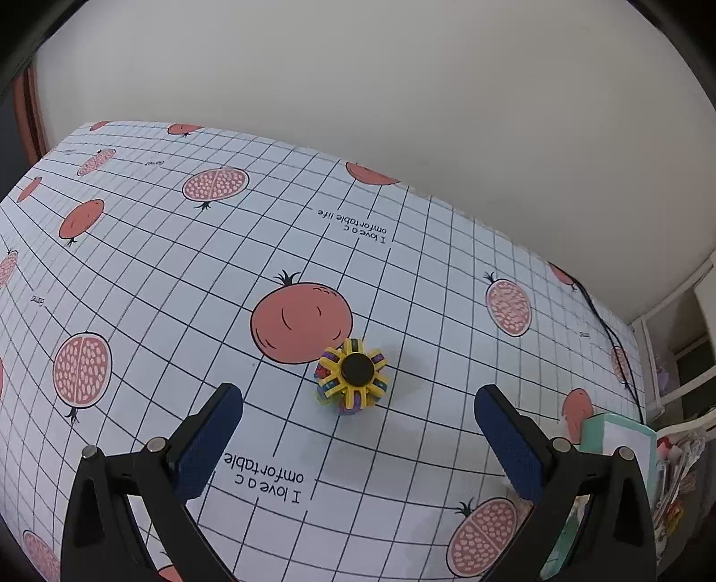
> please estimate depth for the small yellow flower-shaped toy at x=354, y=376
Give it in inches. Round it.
5
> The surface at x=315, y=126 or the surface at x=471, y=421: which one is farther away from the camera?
surface at x=315, y=126
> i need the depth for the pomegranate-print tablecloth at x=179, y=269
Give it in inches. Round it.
7
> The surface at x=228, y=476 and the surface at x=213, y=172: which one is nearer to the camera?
surface at x=228, y=476
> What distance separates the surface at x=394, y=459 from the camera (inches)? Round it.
6
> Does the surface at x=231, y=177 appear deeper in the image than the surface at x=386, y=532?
yes
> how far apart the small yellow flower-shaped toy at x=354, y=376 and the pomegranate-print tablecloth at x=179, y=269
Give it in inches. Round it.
6
